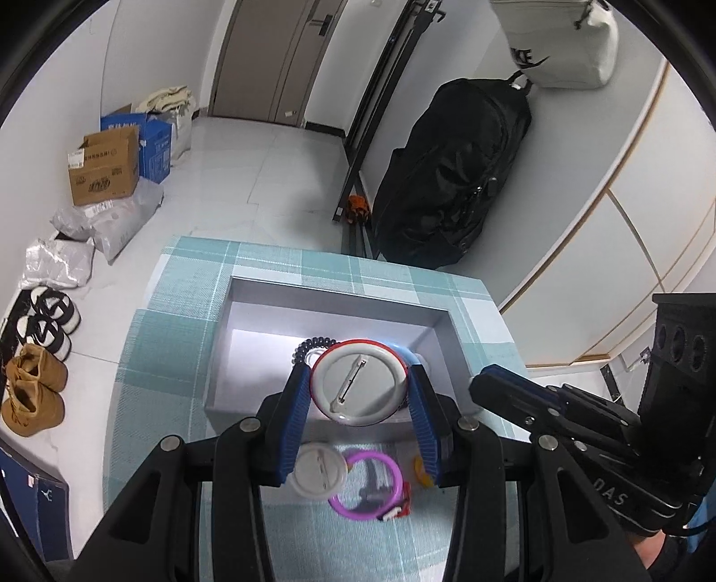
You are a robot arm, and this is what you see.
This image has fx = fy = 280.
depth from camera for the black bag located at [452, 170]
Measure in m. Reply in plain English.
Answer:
Along the camera's viewing axis, the black bag located at [452, 170] is 0.408 m out.
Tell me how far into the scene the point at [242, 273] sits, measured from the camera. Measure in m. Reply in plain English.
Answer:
Looking through the camera, the point at [242, 273] is about 0.263 m away.
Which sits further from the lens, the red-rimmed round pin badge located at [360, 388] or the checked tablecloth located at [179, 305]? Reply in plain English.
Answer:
In this photo, of the checked tablecloth located at [179, 305] and the red-rimmed round pin badge located at [360, 388], the more distant one is the checked tablecloth.
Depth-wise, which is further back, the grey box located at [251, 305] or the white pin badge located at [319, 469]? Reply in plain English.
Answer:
Of the grey box located at [251, 305] and the white pin badge located at [319, 469], the more distant from the viewpoint is the grey box.
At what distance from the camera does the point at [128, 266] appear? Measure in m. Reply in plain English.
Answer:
The camera depth at the point at [128, 266] is 0.650 m.
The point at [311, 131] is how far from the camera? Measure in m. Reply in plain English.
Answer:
In camera coordinates, the point at [311, 131] has a depth of 1.987 m.
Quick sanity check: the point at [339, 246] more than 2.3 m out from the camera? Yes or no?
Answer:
no
